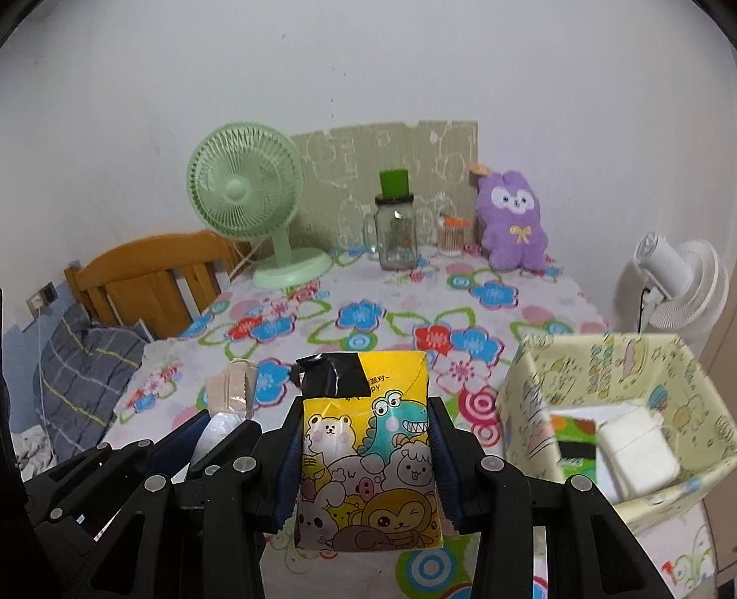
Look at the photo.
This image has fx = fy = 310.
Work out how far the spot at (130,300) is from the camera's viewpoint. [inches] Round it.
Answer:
About 33 inches.
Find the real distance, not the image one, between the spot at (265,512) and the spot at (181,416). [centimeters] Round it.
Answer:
Best guess: 34 centimeters.
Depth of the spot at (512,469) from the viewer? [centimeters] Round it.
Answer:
I'd estimate 7 centimeters.
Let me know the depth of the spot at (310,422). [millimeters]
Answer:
It's 98 millimeters away.
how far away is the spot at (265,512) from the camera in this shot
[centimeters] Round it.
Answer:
Estimated at 6 centimeters.
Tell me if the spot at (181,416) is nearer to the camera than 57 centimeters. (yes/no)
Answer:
Yes.
